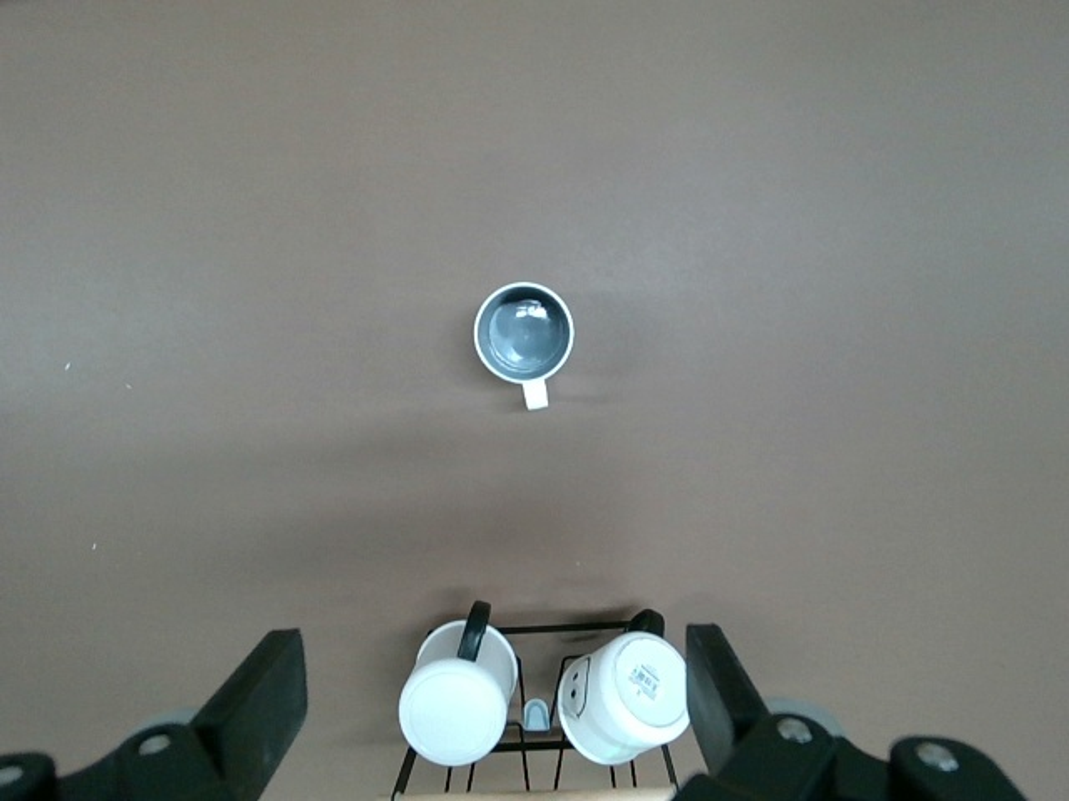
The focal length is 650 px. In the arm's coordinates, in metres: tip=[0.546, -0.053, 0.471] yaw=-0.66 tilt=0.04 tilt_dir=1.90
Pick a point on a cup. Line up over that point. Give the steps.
Cup: at (525, 332)
Going straight down, the gripper lands at: (540, 420)
Offset right in the image ≈ -0.013 m
Offset up in the image ≈ 0.084 m
Image right, in the arm's axes = (cos(yaw), sin(yaw)) = (cos(-0.66), sin(-0.66)) = (0.790, -0.613)
Image up, in the arm's axes = (-sin(yaw), cos(yaw)) = (0.613, 0.790)
Move = offset right * image right + offset up * image up = -0.013 * (0.790, -0.613) + 0.084 * (0.613, 0.790) = (0.041, 0.074) m
Target = tip + move = (0.546, -0.053) + (0.041, 0.074) = (0.587, 0.021) m
Length of the move = sqrt(0.041^2 + 0.074^2) = 0.085 m
Lined up to begin with (within 0.02 m)? 0.085 >= 0.02, so no
